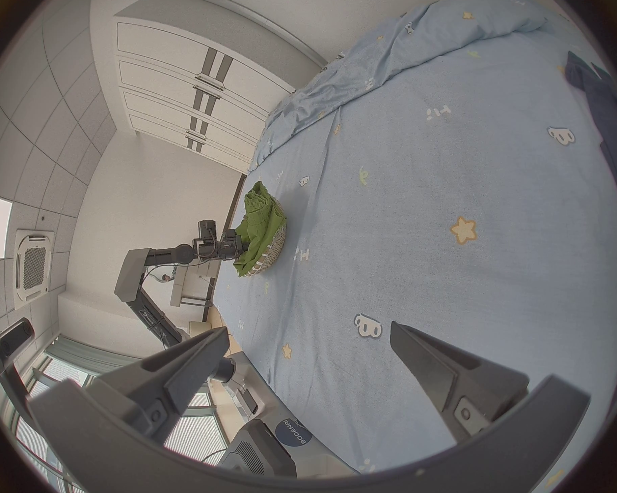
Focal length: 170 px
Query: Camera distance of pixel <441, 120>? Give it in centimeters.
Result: roughly 22.8 centimeters
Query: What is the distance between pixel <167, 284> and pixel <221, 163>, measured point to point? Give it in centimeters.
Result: roughly 230.3 centimeters
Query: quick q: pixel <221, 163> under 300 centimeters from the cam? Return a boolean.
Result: true
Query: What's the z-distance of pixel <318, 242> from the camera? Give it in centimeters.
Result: roughly 40.8 centimeters
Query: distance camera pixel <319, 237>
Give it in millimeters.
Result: roughly 409 millimeters
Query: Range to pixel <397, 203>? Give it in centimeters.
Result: roughly 27.6 centimeters
